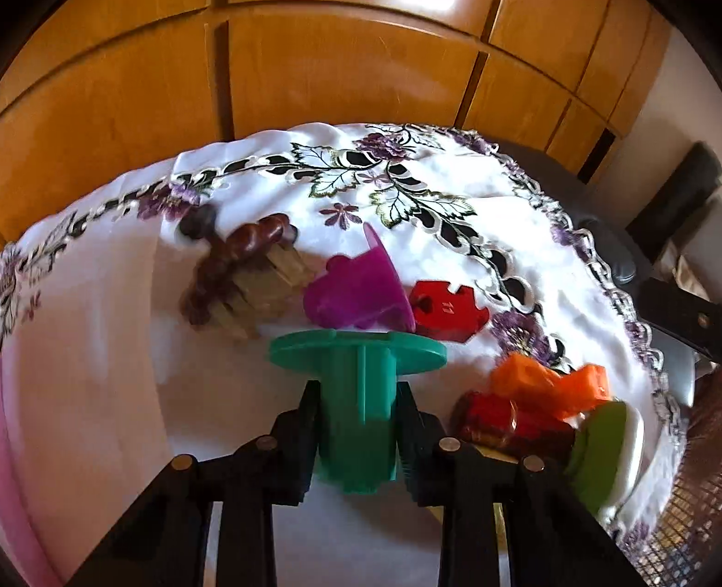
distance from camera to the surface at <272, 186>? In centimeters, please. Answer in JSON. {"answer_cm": 20.5}
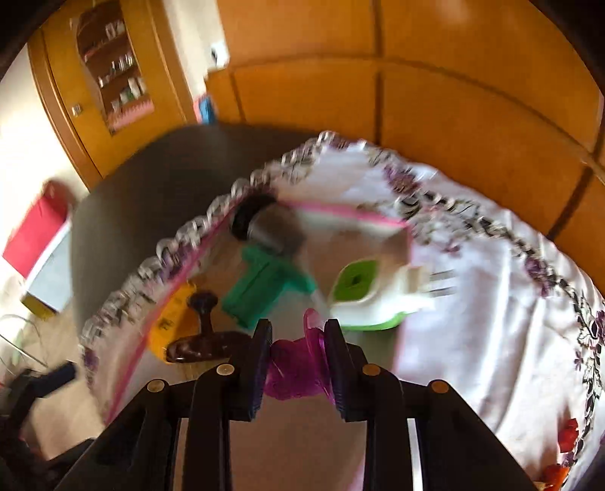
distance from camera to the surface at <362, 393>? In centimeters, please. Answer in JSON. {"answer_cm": 7.3}
